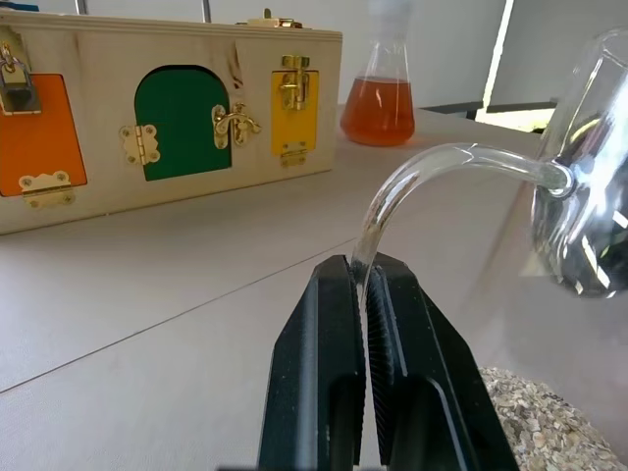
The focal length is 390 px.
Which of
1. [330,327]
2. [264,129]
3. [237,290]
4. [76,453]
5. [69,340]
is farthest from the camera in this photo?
[264,129]

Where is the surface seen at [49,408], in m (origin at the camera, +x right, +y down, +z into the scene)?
(-0.095, 0.062, 0.137)

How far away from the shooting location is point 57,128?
22.6 centimetres

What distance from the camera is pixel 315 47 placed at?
1.013ft

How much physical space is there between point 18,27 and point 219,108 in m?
0.12

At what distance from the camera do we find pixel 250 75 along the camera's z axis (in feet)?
0.93

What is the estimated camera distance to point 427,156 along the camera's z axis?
8.5 centimetres

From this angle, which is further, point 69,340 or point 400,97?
point 400,97

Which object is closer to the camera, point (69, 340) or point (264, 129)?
point (69, 340)

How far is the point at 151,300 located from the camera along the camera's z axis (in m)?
0.19

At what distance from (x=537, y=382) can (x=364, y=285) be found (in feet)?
0.40

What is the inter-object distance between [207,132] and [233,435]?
0.22 meters

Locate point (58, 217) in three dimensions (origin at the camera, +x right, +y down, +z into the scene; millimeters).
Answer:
(-165, -13, 246)

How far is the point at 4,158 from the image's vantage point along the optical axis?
0.22 meters

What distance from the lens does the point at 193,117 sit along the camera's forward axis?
27.4cm

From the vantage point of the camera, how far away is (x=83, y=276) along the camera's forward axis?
0.677 feet

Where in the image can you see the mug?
[590, 176]

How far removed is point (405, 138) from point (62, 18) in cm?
37.7
